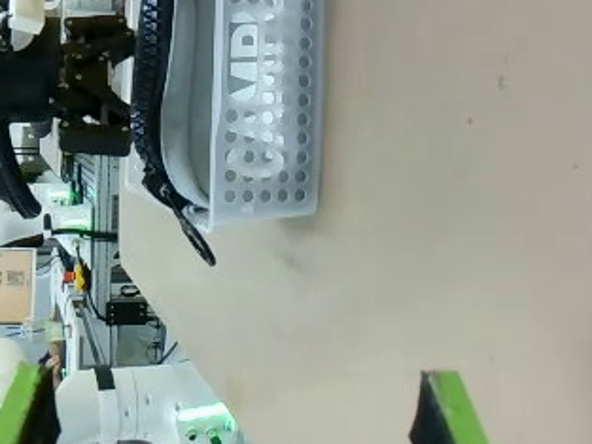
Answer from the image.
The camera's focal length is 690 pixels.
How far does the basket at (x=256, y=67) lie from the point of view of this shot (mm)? 421 millimeters
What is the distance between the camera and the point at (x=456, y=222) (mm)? 311 millimeters
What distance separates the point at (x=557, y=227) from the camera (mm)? 252 millimeters
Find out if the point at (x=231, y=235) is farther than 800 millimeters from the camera no
